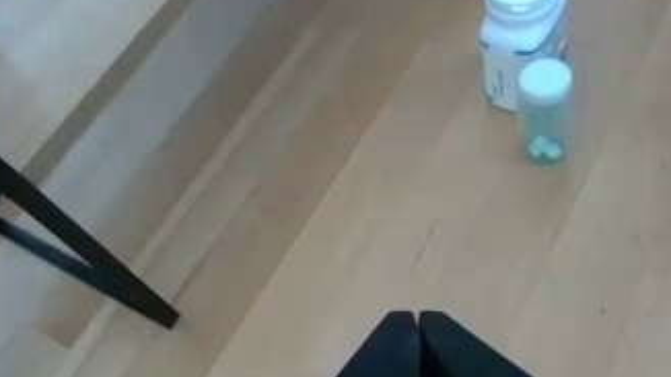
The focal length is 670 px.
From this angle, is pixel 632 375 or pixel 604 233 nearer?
pixel 632 375

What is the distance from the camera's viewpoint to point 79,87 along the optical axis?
30.7 centimetres

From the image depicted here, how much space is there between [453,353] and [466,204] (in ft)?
1.009

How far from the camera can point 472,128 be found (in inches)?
16.43

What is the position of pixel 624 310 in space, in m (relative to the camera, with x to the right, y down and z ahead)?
(0.146, 0.061, 0.328)

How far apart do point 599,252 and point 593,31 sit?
0.162 metres

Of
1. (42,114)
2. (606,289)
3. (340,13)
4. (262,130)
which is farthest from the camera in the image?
(340,13)

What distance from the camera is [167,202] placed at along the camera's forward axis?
0.454 meters

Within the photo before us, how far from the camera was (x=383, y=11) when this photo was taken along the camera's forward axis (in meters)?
0.499

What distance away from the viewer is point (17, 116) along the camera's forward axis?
0.307 metres

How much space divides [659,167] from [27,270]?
40.5 centimetres

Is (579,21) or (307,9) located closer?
(579,21)

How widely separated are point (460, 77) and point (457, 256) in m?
0.134

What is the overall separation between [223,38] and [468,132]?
0.223m

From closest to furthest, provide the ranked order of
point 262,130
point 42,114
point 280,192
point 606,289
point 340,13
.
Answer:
1. point 42,114
2. point 606,289
3. point 280,192
4. point 262,130
5. point 340,13

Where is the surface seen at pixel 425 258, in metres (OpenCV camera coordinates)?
(0.051, 0.040, 0.376)

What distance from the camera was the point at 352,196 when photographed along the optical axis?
0.414 meters

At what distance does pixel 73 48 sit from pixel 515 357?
0.265 m

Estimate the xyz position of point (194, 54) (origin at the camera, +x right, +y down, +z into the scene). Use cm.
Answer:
(-11.0, -10.4, 53.2)

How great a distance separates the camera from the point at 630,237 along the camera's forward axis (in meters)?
0.348

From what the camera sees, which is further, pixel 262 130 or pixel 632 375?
pixel 262 130

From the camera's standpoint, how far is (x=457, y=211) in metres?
0.387

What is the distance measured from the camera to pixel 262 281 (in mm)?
397
